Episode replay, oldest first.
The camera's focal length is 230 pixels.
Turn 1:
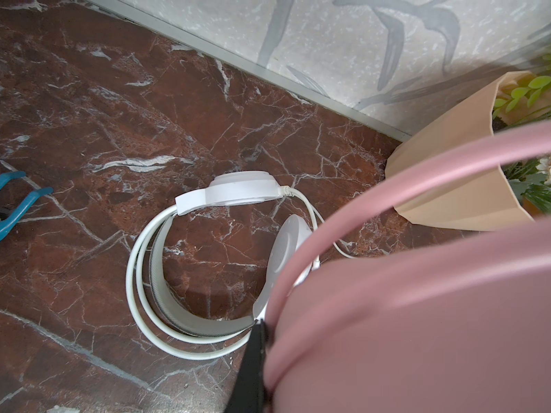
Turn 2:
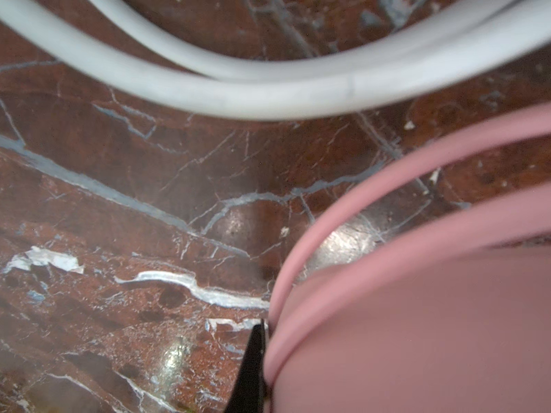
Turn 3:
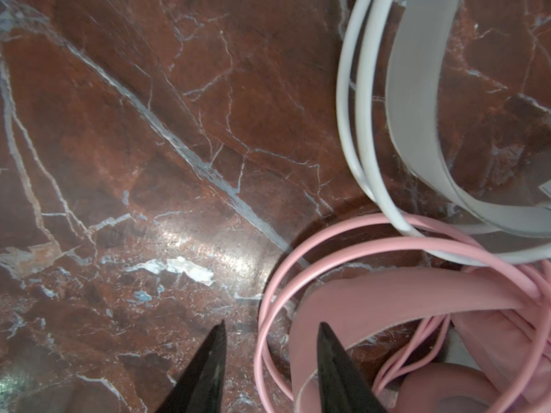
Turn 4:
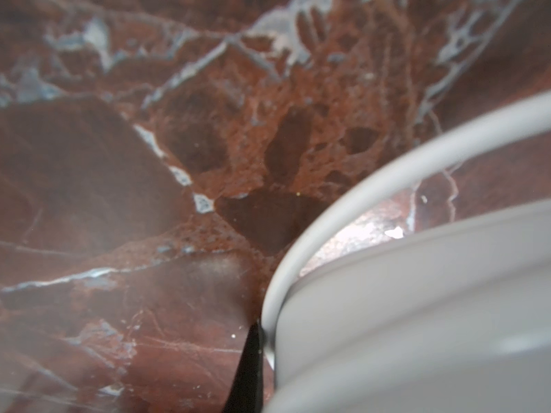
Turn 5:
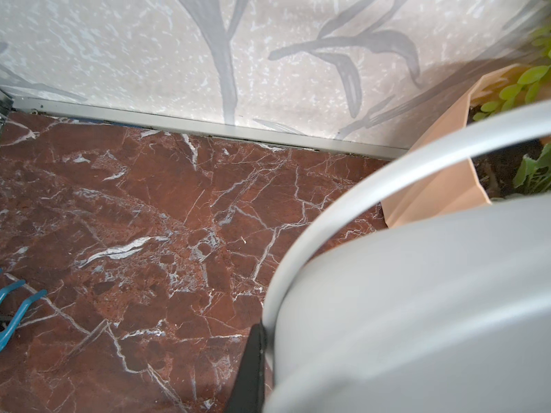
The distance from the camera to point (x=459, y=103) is 9.7 inches.
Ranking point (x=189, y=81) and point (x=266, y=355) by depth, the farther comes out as point (x=189, y=81).
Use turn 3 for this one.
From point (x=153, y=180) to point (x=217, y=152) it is 1.5 inches.
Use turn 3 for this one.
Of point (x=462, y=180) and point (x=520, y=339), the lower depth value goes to point (x=520, y=339).
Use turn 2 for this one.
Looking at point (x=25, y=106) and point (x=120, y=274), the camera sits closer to point (x=25, y=106).
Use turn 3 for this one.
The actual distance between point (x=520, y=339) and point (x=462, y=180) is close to 3.5 inches.
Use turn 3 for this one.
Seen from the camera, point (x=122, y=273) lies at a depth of 5.7 inches.
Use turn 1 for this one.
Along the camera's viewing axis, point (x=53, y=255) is 10.3 inches out.
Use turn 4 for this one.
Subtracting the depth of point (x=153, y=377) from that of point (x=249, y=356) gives -1.5 inches.
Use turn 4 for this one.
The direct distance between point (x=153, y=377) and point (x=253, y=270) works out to 3.3 inches.
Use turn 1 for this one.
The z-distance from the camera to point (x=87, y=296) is 10.6 inches.
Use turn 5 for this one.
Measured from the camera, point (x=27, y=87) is 14.3 inches away.
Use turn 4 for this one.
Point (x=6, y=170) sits 2.3 inches from the camera.
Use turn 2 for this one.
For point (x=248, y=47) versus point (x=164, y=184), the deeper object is point (x=164, y=184).
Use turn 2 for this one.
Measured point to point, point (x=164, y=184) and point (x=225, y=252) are 1.5 inches apart.
